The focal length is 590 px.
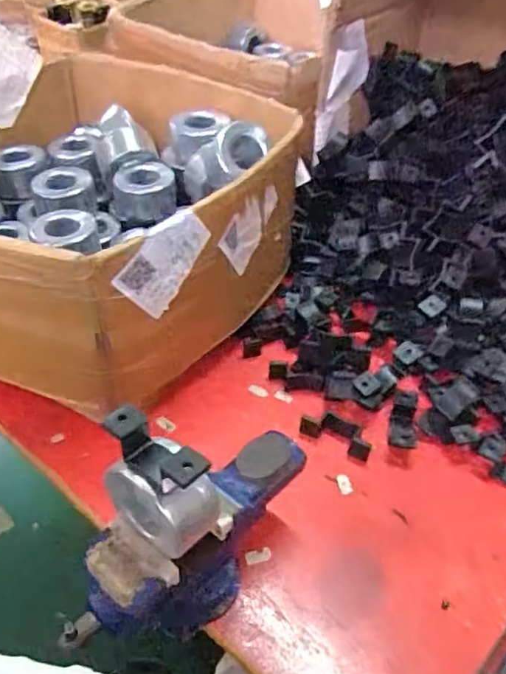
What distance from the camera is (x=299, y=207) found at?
689mm

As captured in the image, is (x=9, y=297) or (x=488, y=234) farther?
(x=488, y=234)

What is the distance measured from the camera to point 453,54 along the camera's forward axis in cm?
81.0

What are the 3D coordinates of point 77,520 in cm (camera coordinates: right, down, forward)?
(-42.4, 44.8, 131.3)

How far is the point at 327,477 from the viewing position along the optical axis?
19.27 inches

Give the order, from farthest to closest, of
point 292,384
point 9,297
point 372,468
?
point 292,384 > point 372,468 > point 9,297

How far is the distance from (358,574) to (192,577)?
0.13 meters

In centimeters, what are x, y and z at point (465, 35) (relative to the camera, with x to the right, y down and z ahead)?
(24.0, -34.3, 79.1)

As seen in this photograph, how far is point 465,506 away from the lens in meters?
0.48

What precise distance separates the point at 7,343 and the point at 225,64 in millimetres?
434

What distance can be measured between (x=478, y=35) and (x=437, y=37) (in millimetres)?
49

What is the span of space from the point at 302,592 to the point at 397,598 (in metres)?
0.07

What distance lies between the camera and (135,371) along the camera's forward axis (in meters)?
0.48

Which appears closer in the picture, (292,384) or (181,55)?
(292,384)

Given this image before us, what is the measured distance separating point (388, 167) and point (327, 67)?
129 mm

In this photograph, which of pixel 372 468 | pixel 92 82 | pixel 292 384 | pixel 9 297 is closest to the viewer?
pixel 9 297

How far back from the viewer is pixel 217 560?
394mm

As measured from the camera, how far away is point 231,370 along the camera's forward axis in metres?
0.58

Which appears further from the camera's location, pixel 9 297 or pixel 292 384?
pixel 292 384

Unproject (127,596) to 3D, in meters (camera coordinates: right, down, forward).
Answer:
(-0.072, 0.149, 0.309)

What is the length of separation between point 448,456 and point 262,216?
0.26 metres

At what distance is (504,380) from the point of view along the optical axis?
1.787ft

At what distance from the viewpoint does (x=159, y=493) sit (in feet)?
0.97
